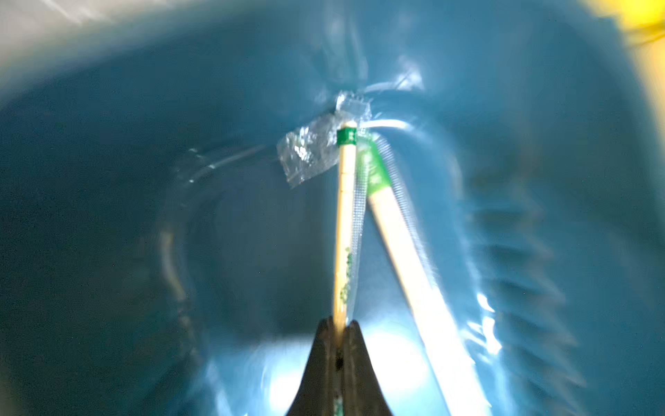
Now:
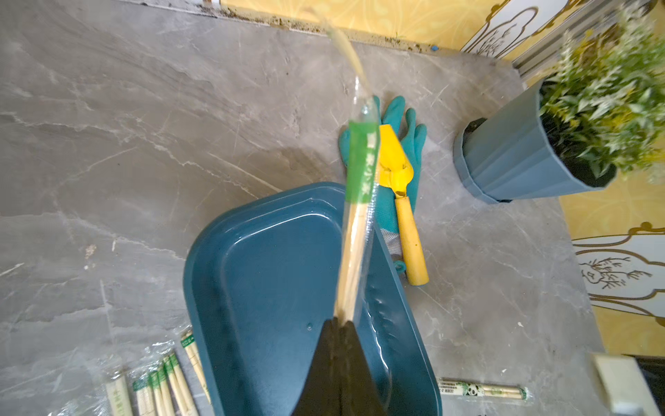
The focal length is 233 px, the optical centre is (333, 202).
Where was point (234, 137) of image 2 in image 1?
out of view
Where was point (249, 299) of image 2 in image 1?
[256, 310]
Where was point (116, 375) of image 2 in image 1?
out of view
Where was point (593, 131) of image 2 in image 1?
out of view
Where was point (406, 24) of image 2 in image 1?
out of view
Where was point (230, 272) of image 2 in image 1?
[212, 257]
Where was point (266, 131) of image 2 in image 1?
out of view
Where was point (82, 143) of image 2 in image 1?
out of view
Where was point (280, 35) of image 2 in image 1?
out of view
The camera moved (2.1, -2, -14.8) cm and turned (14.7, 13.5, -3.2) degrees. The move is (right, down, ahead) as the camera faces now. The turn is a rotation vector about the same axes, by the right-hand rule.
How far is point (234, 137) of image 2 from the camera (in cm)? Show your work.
Same point in image 1: out of view, so can't triangulate
Depth by eye ≈ 26.1 cm
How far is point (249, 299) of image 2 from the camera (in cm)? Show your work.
Same point in image 1: (256, 310)
Lens distortion: small, but non-square pixels can throw off triangulation
Depth by eye ≈ 23.0 cm
